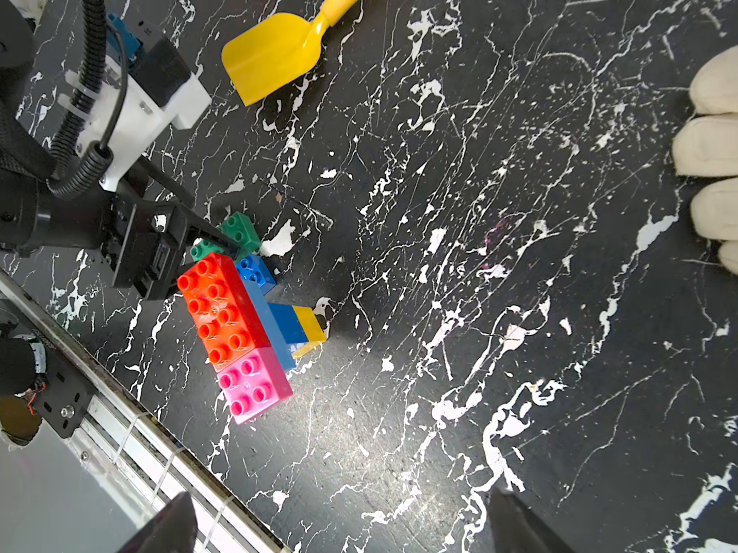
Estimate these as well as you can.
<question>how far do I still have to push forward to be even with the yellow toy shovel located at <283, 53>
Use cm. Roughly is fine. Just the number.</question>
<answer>32</answer>
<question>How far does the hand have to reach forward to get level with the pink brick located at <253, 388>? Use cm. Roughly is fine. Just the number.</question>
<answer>10</answer>
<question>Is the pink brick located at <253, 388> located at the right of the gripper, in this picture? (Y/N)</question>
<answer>N</answer>
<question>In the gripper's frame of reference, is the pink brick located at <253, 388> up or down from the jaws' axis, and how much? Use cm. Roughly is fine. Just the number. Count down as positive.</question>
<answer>4</answer>
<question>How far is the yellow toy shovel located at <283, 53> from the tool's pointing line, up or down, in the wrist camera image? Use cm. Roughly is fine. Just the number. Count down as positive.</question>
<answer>-15</answer>
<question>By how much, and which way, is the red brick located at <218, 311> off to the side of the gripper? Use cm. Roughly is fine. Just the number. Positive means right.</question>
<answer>-8</answer>
